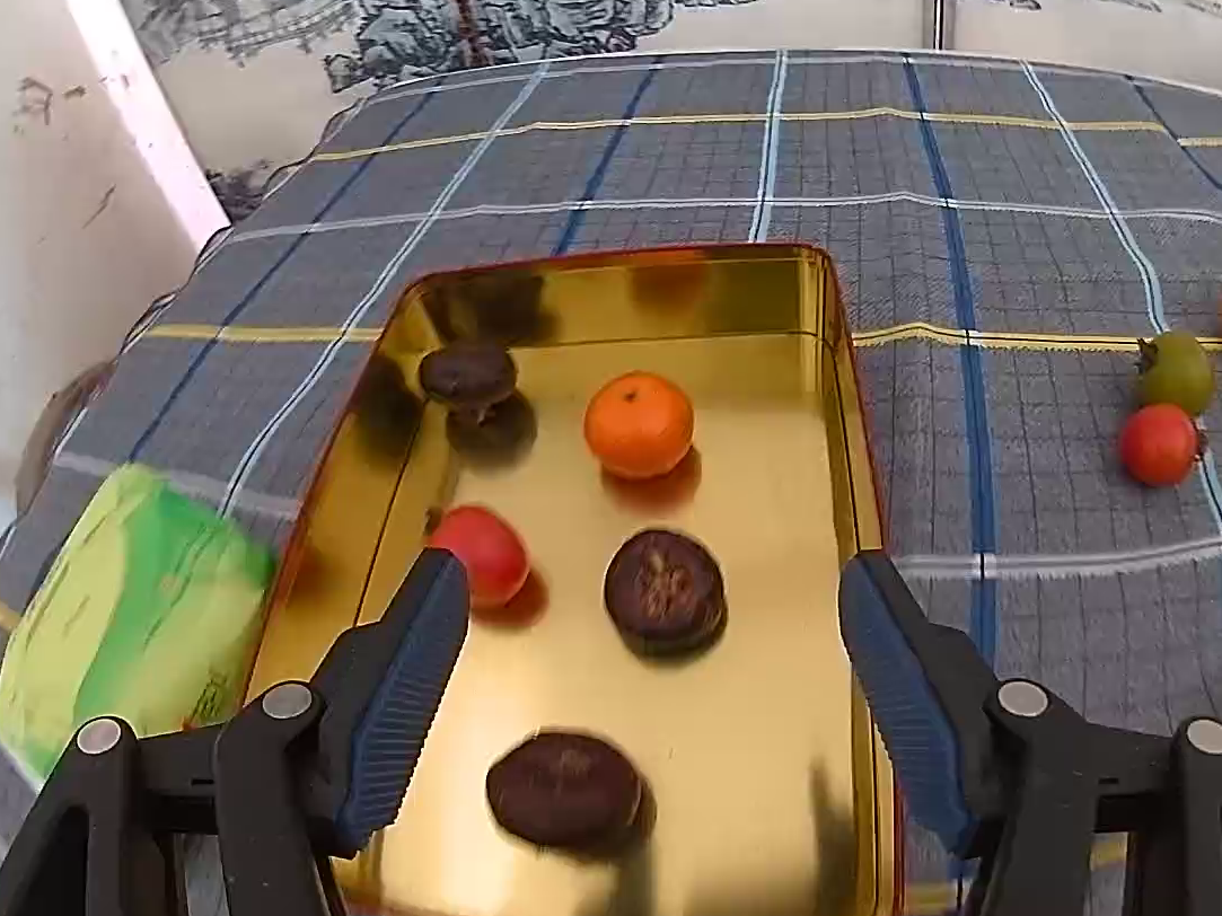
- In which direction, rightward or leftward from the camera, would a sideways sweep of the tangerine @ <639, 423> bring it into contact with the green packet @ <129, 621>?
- leftward
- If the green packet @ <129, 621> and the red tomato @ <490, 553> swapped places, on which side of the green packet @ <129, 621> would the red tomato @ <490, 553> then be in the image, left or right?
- left
